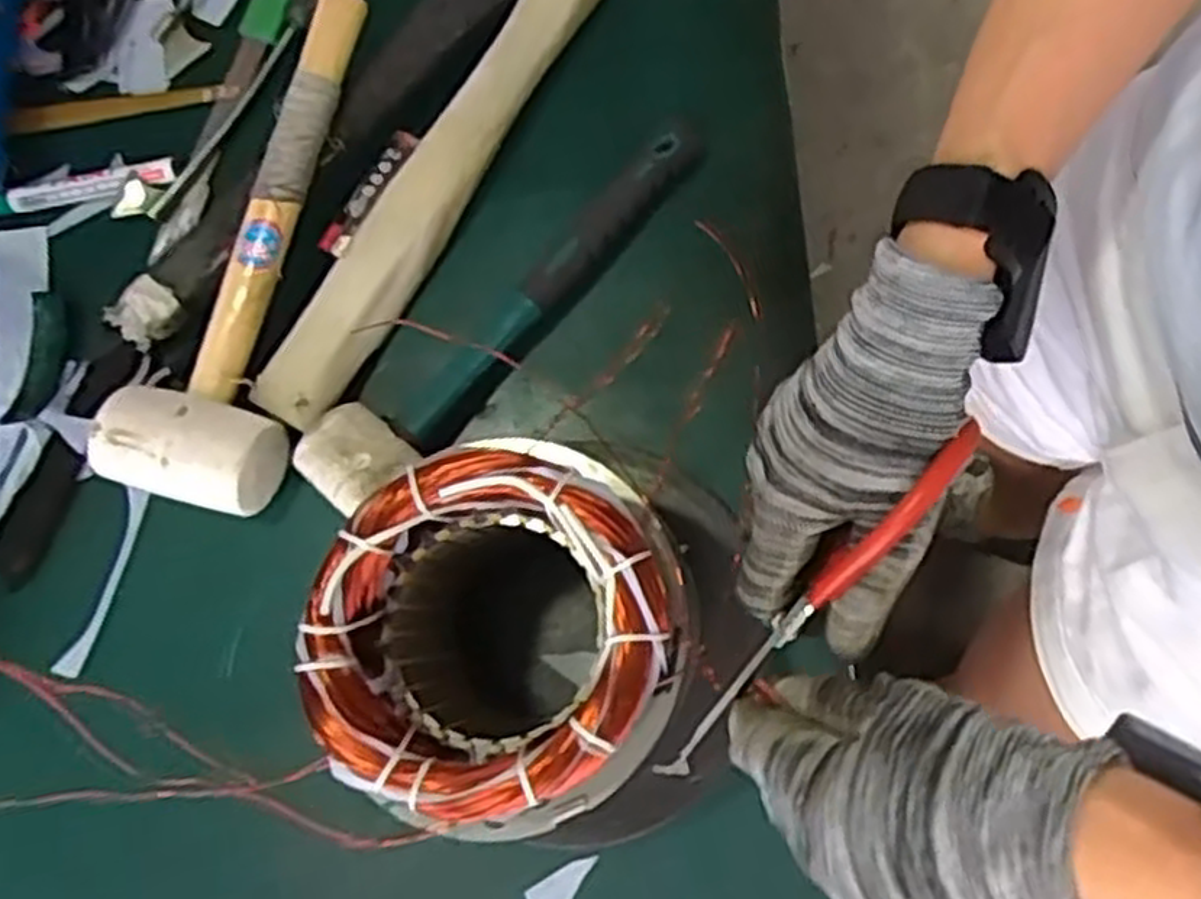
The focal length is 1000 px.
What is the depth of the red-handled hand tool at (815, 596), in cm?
36.3
